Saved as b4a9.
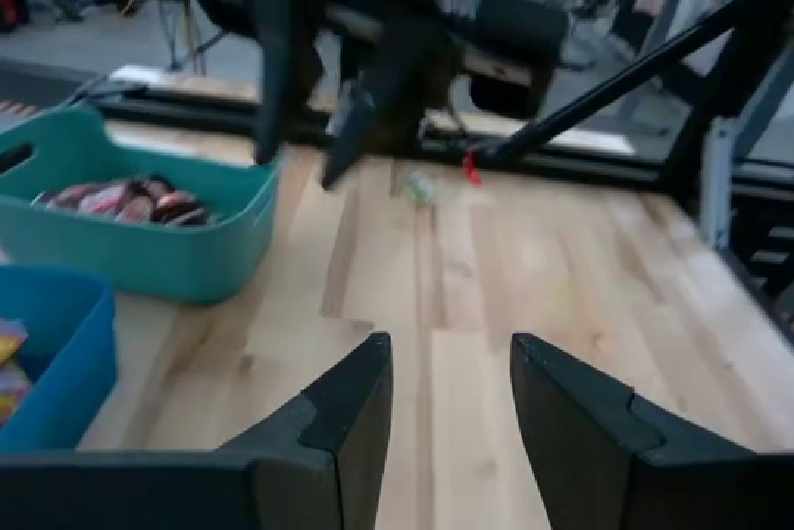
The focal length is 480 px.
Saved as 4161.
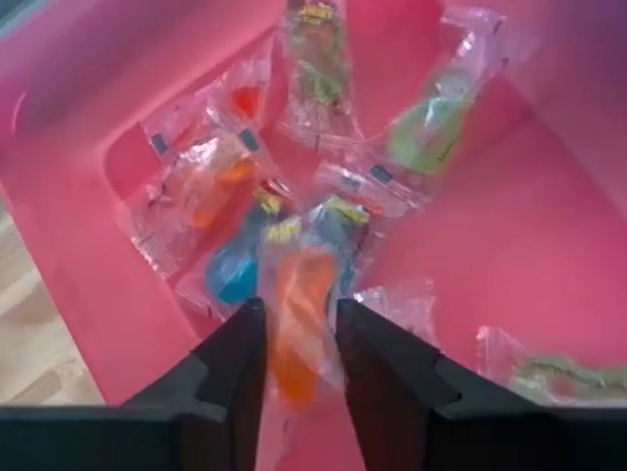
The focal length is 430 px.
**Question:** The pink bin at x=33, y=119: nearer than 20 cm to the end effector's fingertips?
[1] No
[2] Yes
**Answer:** [2]

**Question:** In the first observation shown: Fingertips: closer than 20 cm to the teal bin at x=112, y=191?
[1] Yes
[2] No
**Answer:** [2]

